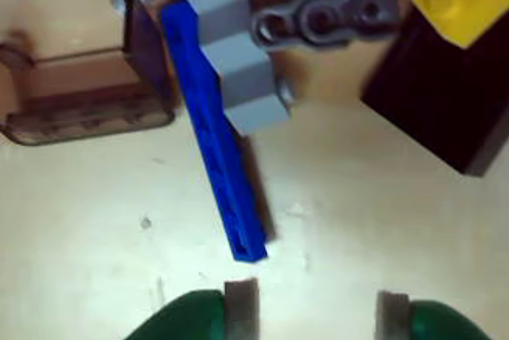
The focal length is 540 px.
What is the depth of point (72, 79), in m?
0.153
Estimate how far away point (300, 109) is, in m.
0.159
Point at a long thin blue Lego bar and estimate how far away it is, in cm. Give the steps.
Position in the image: (216, 148)
Edge pixels: (175, 0), (255, 262)
Apparent size = sqrt((255 - 175)^2 + (262 - 0)^2) = 274 px
True size ≈ 7.7 cm
Depth = focal length * true size / apparent size = 540 * 7.7 / 274 = 15.2 cm
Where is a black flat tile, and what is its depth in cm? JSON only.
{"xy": [474, 76], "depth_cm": 14.0}
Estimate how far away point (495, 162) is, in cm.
15.2
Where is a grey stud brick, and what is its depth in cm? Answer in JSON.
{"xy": [231, 47], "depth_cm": 14.1}
